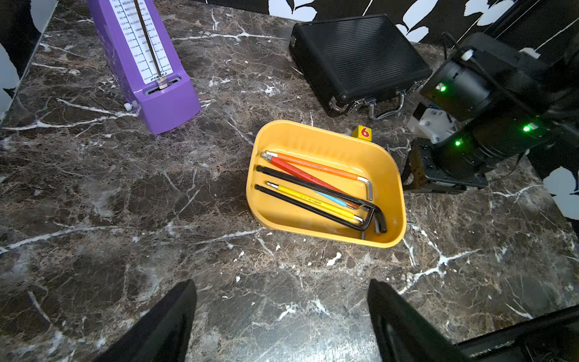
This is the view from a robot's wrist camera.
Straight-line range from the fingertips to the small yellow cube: 365 millimeters.
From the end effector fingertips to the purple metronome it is 318 millimeters.
